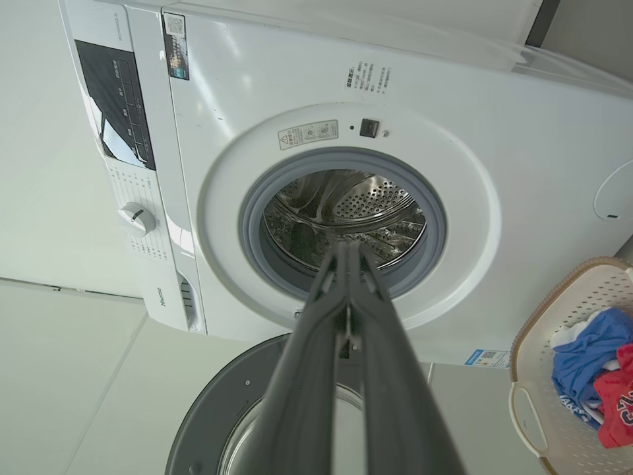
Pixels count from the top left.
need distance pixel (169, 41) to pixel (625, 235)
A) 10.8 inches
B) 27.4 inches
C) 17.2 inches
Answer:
B
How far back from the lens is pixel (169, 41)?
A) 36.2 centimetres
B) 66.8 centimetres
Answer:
A
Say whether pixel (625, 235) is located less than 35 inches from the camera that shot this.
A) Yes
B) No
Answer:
A
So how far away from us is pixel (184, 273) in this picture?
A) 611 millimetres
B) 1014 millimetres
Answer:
A
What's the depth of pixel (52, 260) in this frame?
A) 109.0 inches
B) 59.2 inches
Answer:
B
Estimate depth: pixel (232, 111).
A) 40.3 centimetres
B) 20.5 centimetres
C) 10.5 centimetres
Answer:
A
